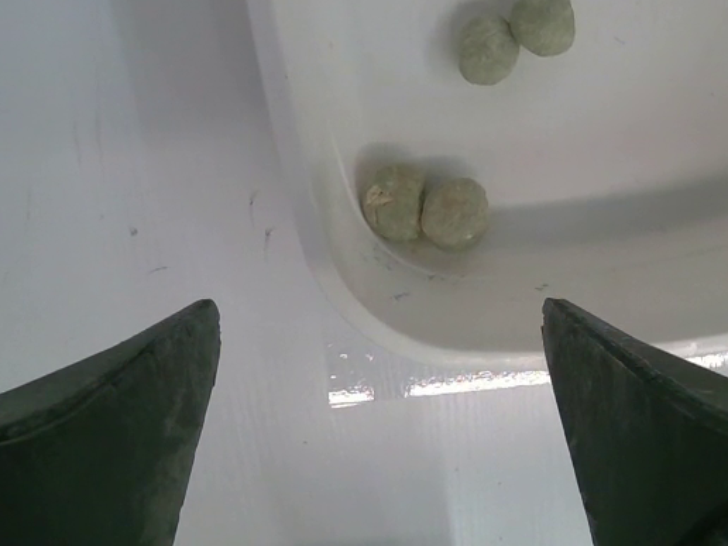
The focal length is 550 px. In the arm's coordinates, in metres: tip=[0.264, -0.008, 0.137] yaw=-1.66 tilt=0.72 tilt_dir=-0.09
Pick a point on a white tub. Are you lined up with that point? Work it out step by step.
White tub: pixel (655, 162)
Going straight down, the gripper lands at: (383, 252)
Error right in the image ≈ 0.132 m
Error up in the image ≈ 0.039 m
Image right, in the arm's axes = (cos(yaw), sin(yaw)) = (cos(-1.66), sin(-1.66)) = (-0.089, -0.996)
Image up, in the arm's axes = (-sin(yaw), cos(yaw)) = (0.996, -0.089)
Move = error right × image right + error up × image up = 0.132 × (-0.089, -0.996) + 0.039 × (0.996, -0.089) = (0.027, -0.135) m
Goal = tip + move = (0.264, -0.008) + (0.027, -0.135) = (0.291, -0.143) m
Distance to move = √(0.027² + (-0.135)²) = 0.138 m
Lined up (within 0.02 m)? 0.138 ≥ 0.02, so no
